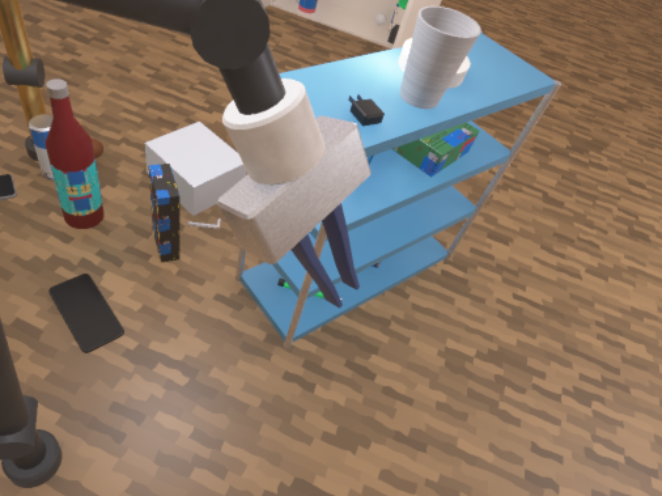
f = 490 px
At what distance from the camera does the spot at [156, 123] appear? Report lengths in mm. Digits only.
1210
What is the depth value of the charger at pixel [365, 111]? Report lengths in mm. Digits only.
602
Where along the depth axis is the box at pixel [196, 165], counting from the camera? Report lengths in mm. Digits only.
1022
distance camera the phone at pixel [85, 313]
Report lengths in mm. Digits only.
830
